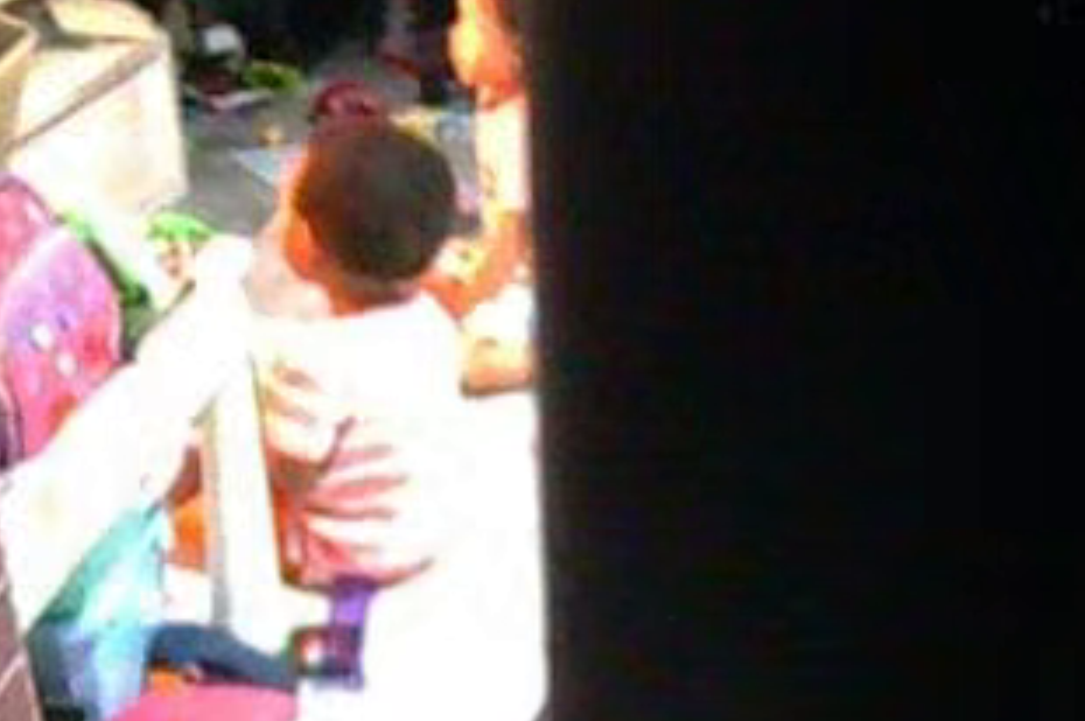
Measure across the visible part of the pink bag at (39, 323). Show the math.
Actual size ≈ 17.3 cm
Endpoints: (5, 172), (61, 421)
Size in the image = √((61 - 5)² + (421 - 172)²) = 255 px
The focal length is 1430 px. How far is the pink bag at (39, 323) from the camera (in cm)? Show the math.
Distance = focal length · actual size / size in the image = 1430 · 17.3 / 255 = 97.0 cm
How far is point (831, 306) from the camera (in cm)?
6.0
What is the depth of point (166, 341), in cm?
105.6
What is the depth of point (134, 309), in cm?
107.0
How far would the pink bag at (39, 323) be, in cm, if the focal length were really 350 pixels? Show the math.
Distance = focal length · actual size / size in the image = 350 · 17.3 / 255 = 23.7 cm
